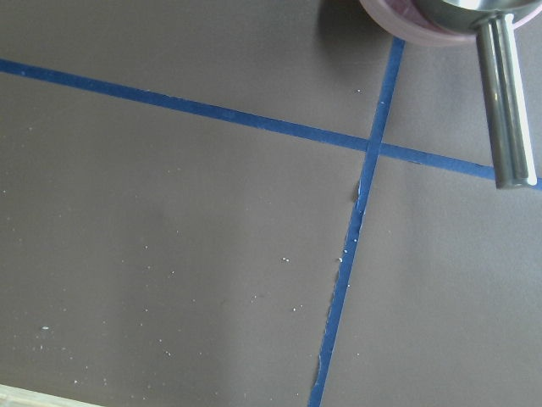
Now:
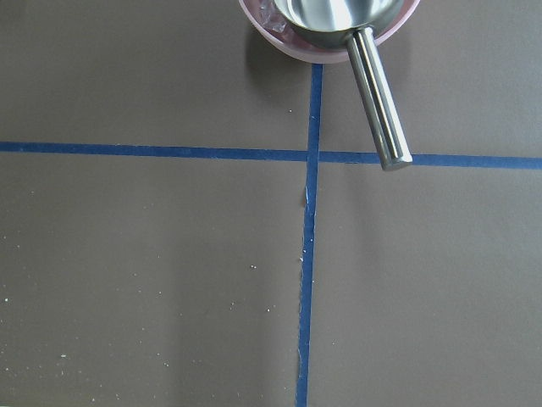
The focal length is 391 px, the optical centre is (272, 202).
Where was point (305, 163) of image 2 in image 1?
[363, 153]
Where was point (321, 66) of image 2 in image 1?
[403, 46]
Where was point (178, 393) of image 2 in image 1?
[176, 386]
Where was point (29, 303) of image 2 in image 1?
[9, 261]
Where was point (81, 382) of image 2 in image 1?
[63, 360]
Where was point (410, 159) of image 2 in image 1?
[535, 182]
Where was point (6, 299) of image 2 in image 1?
out of view
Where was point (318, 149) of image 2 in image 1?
[381, 140]
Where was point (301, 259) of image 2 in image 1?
[339, 260]
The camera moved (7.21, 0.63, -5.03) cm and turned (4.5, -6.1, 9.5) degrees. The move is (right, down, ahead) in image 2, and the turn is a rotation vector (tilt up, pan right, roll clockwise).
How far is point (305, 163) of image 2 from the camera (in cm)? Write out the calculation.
Same point in image 1: (363, 153)
Lens distortion: small
Corrected for the turn = (363, 153) rotated by (-4.5, 6.1, -9.5) degrees = (400, 165)
Parallax in x = 400 - 305 = 95 px
Pixels from centre = 400 - 272 = 128 px
Depth = (focal length * move right - pixels from centre * move ahead) / parallax = (391 * 7.21 - 128 * (-5.03)) / 95 = (2819.11 - (-643.84)) / 95 = 3462.95 / 95 = 36.5 cm
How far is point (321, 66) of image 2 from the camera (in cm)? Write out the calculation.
Same point in image 1: (403, 46)
Lens distortion: small
Corrected for the turn = (403, 46) rotated by (-4.5, 6.1, -9.5) degrees = (420, 52)
Parallax in x = 420 - 321 = 99 px
Pixels from centre = 420 - 272 = 148 px
Depth = (focal length * move right - pixels from centre * move ahead) / parallax = (391 * 7.21 - 148 * (-5.03)) / 99 = (2819.11 - (-744.44)) / 99 = 3563.55 / 99 = 36.0 cm
